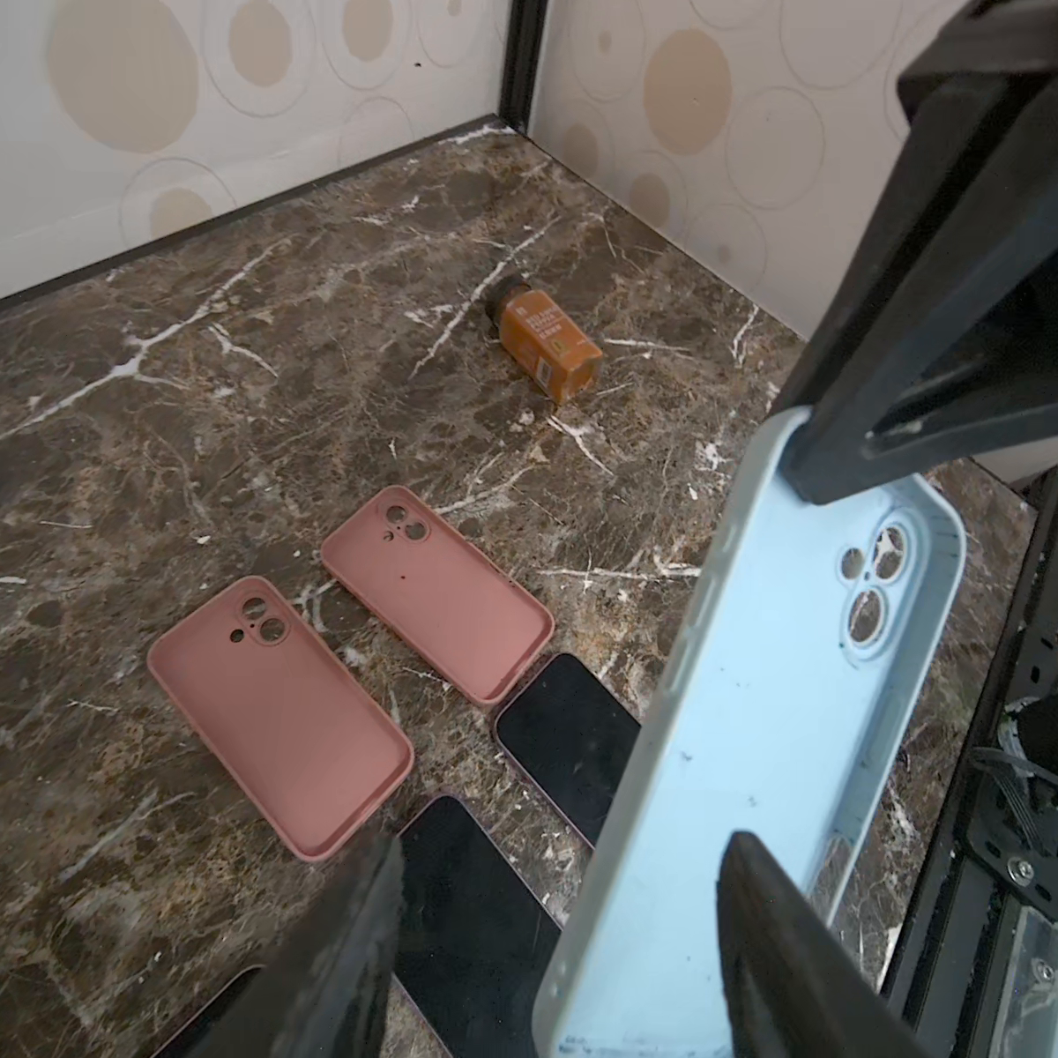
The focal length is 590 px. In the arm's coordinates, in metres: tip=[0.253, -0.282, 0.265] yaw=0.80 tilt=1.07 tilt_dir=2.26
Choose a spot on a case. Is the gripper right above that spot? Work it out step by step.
Case: pixel (754, 734)
Going straight down, the gripper lands at: (452, 930)
Offset right in the picture: about 0.056 m
Offset up in the picture: about 0.031 m
Picture right, in the arm's axes = (cos(yaw), sin(yaw)) = (cos(0.80), sin(0.80)) = (0.697, 0.717)
Picture up, in the arm's axes = (-sin(yaw), cos(yaw)) = (-0.717, 0.697)
Move = offset right * picture right + offset up * picture up = 0.056 * (0.697, 0.717) + 0.031 * (-0.717, 0.697) = (0.017, 0.062) m
Goal = tip + move = (0.253, -0.282) + (0.017, 0.062) = (0.270, -0.220) m
Length of the move = sqrt(0.017^2 + 0.062^2) = 0.064 m
Lined up (within 0.02 m)? 0.064 >= 0.02, so no
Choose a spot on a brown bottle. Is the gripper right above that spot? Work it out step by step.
Brown bottle: pixel (546, 343)
Going straight down, the gripper lands at: (452, 930)
Offset right in the picture: about 0.039 m
Offset up in the picture: about 0.366 m
Picture right, in the arm's axes = (cos(yaw), sin(yaw)) = (cos(0.80), sin(0.80)) = (0.697, 0.717)
Picture up, in the arm's axes = (-sin(yaw), cos(yaw)) = (-0.717, 0.697)
Move = offset right * picture right + offset up * picture up = 0.039 * (0.697, 0.717) + 0.366 * (-0.717, 0.697) = (-0.235, 0.283) m
Goal = tip + move = (0.253, -0.282) + (-0.235, 0.283) = (0.018, 0.001) m
Length of the move = sqrt((-0.235)^2 + 0.283^2) = 0.368 m
Lined up (within 0.02 m)? 0.368 >= 0.02, so no
